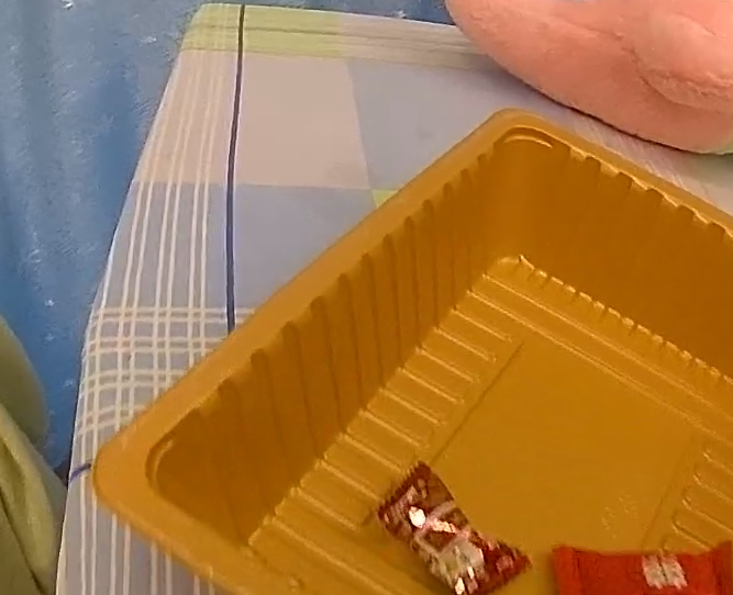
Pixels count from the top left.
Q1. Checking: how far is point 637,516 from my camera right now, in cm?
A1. 29.8cm.

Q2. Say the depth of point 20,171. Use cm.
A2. 76.2cm.

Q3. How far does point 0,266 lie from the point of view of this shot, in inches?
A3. 32.1in.

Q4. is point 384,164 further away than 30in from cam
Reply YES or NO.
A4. NO.

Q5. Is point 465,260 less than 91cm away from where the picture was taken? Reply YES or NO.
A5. YES.

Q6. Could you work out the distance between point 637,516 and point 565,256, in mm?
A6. 137mm.

